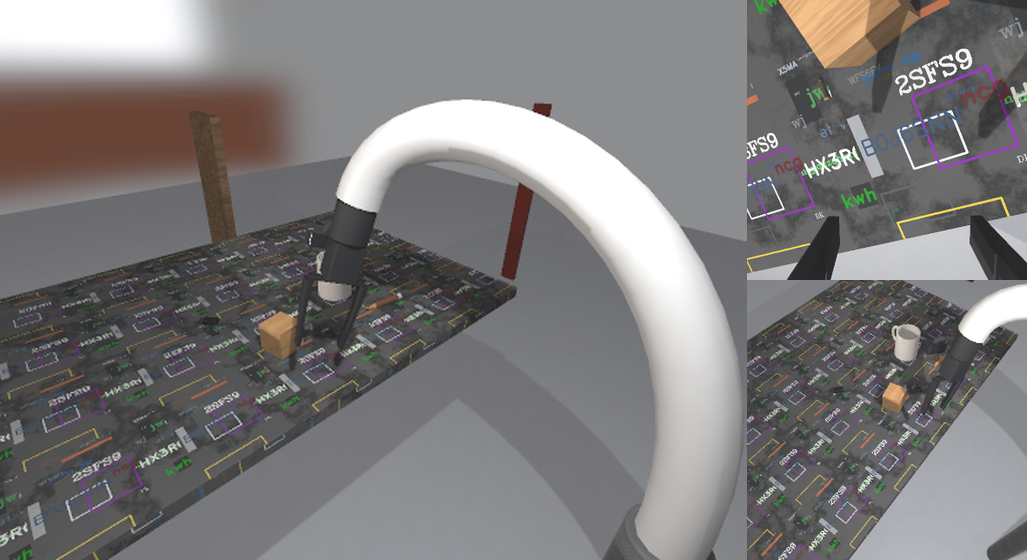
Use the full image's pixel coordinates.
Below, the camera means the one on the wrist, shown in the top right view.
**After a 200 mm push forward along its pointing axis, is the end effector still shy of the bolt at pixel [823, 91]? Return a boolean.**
False

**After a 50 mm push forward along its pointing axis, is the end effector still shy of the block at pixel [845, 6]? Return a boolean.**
False

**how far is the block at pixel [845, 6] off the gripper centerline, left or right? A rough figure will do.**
Left by 3 cm.

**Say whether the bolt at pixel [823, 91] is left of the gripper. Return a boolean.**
True

